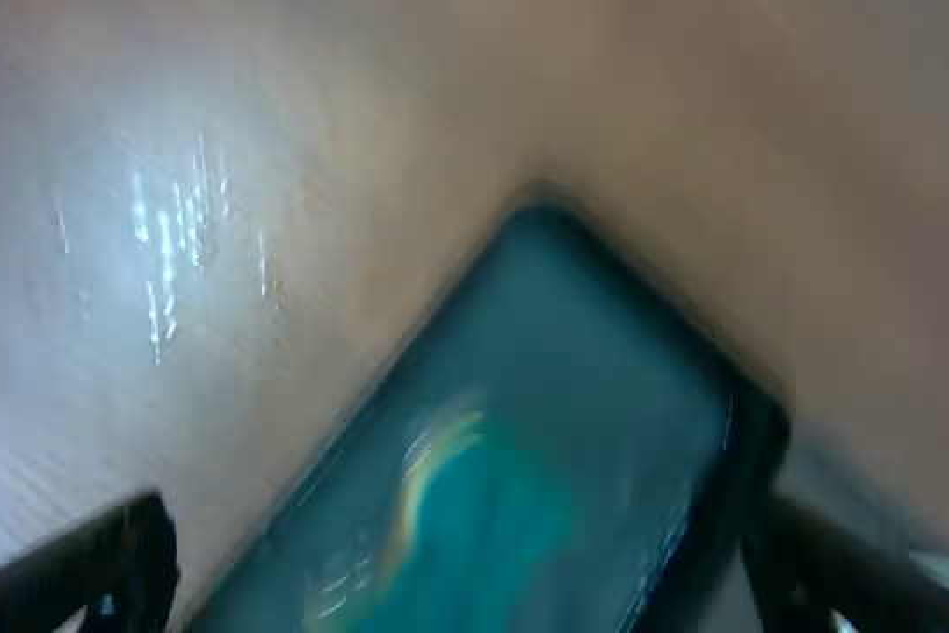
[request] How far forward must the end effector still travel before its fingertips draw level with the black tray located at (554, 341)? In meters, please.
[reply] 0.190
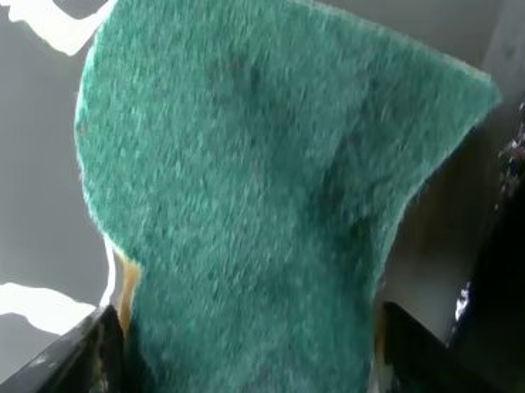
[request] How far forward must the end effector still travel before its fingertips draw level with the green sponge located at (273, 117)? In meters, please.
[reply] 0.006
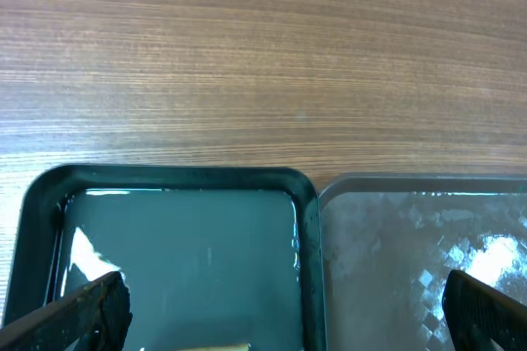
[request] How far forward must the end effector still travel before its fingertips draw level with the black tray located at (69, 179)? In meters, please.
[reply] 0.129
